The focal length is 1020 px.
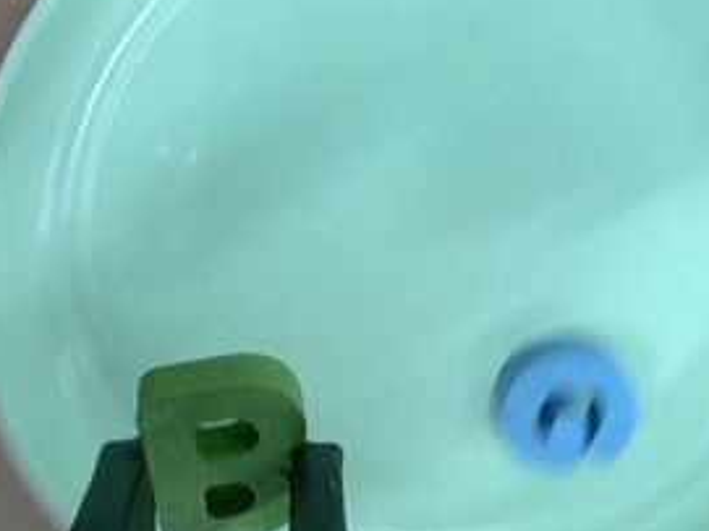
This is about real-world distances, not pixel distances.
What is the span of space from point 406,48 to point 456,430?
0.091 meters

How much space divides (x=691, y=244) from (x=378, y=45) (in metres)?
0.082

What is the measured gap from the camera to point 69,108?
0.202 m

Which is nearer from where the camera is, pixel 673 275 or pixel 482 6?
pixel 482 6

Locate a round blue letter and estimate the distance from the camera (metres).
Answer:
(566, 404), 0.238 metres

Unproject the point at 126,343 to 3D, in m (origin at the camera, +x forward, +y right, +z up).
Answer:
(0.229, -0.051, -0.017)

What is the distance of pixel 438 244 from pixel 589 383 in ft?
0.152

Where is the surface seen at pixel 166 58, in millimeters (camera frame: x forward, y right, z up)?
(205, -39, 43)

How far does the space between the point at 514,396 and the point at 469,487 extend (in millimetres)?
28

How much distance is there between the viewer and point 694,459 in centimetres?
24.4

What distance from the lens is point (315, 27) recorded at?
20.5cm

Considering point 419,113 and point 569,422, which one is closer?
point 419,113

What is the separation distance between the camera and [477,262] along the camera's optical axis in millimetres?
228

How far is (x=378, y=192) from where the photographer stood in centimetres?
22.0

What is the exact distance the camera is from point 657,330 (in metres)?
0.235

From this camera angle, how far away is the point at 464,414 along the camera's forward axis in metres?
0.243

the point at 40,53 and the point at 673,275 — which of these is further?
the point at 673,275

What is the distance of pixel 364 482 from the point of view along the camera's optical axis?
0.816 feet
